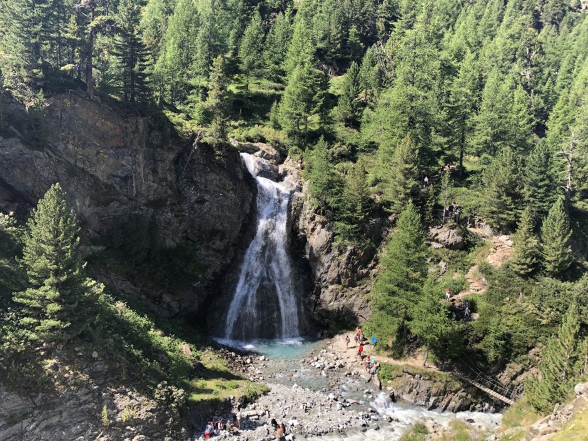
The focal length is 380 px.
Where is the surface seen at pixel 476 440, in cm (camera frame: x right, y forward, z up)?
(1021, 2145, -1231)

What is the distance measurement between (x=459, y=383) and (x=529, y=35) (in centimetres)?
7431

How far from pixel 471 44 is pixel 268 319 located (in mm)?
66871

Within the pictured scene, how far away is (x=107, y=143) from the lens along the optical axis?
42.5 m

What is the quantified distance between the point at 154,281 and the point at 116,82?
24.8 metres

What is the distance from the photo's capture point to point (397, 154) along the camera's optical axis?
145 feet

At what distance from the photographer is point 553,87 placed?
69.1 meters

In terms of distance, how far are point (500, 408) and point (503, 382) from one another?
7.73 feet

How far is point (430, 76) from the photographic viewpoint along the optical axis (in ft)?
173

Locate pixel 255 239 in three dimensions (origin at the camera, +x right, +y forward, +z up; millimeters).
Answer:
(-4946, 47905, -2388)

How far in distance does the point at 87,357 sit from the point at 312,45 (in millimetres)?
61994

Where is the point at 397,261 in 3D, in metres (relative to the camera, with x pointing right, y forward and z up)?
(10.11, 37.04, -3.97)

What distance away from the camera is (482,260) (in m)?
42.4

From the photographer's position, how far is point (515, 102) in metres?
54.6

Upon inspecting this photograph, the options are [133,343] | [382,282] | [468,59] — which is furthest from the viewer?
[468,59]

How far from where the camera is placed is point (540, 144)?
1751 inches

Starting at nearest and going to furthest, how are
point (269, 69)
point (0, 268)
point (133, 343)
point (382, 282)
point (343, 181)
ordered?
point (0, 268) → point (133, 343) → point (382, 282) → point (343, 181) → point (269, 69)

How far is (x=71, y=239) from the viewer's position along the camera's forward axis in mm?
27456

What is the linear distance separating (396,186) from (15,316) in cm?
3798

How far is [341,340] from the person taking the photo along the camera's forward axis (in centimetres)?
4259

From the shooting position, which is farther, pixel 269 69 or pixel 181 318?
pixel 269 69

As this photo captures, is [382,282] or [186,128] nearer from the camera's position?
[382,282]

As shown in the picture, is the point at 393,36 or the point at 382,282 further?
the point at 393,36
